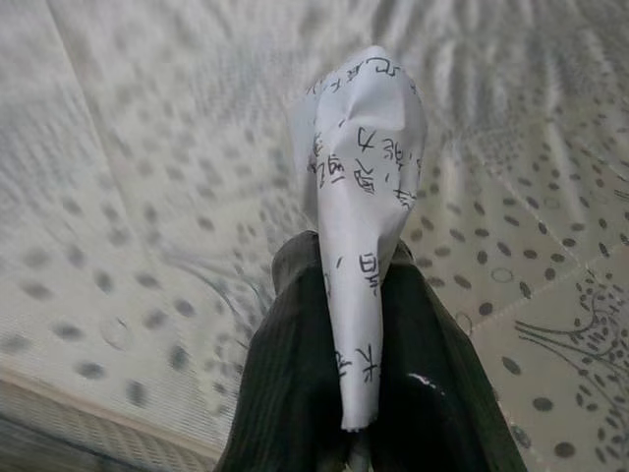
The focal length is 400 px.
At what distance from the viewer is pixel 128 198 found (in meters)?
0.18

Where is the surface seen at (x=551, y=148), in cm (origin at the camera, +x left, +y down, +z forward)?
(-16.4, -5.9, 27.4)

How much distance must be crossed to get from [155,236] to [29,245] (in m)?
0.05

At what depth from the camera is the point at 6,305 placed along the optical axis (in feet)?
0.48

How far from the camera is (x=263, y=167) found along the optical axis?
209 millimetres

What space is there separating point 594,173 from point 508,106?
0.246ft

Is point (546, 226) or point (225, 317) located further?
point (546, 226)

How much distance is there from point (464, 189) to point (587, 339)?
0.10 m

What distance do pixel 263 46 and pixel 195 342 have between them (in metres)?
0.21

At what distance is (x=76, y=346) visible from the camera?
143 millimetres

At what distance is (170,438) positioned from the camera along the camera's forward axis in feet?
0.43

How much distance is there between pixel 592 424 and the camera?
0.17m

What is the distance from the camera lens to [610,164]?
11.00 inches

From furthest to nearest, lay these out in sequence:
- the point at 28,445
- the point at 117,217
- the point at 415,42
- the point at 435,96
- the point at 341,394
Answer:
the point at 415,42 > the point at 435,96 > the point at 117,217 > the point at 28,445 > the point at 341,394

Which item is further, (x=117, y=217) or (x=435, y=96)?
(x=435, y=96)

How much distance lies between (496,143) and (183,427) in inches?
9.68

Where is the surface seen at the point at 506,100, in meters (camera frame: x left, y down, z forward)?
(-0.144, -0.101, 0.299)

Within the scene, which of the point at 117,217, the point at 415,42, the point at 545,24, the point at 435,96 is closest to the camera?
the point at 117,217

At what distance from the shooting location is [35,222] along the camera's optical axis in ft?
0.55

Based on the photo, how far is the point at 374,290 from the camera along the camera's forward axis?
59 millimetres

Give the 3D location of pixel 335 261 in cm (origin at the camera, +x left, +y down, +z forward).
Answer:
(-0.3, 0.4, 6.0)

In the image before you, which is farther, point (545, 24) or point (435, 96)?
point (545, 24)
